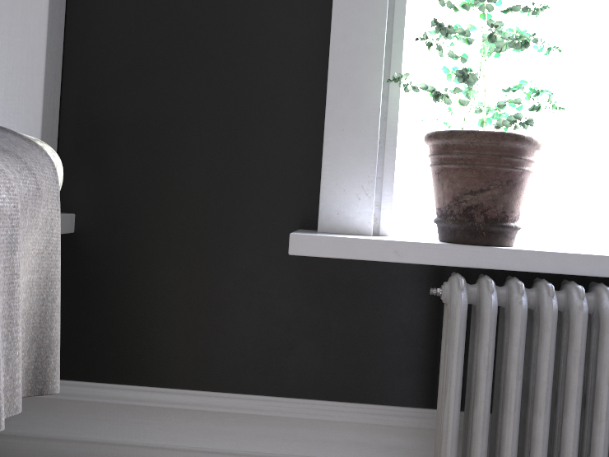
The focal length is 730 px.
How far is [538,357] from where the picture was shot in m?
2.12

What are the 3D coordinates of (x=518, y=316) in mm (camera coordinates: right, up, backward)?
(619, -254, -2089)

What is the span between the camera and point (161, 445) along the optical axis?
8.38 feet

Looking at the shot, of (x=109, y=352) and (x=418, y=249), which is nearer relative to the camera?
(x=418, y=249)

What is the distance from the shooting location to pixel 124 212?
2565 millimetres

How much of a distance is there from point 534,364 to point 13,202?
1.56 m

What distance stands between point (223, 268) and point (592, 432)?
129 cm

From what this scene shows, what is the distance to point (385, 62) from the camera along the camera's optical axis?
7.82ft

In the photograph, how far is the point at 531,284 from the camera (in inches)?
97.0

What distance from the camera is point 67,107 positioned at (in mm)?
2568

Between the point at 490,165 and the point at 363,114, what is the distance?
46 cm

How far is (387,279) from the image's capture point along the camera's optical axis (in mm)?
2503

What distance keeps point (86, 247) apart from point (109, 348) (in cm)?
36

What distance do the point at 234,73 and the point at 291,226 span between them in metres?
0.56

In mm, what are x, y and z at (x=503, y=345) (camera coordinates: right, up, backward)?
(606, -356, -2211)

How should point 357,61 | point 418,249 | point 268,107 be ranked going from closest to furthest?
point 418,249, point 357,61, point 268,107

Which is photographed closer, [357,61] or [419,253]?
[419,253]

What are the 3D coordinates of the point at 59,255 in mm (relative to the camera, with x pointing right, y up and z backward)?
(-525, -58, -1591)

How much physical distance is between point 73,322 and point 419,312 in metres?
1.21

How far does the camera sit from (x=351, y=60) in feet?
7.69

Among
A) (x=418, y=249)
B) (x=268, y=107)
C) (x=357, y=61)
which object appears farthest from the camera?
(x=268, y=107)

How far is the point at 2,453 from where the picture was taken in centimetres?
259

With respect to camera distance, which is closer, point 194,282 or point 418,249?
point 418,249
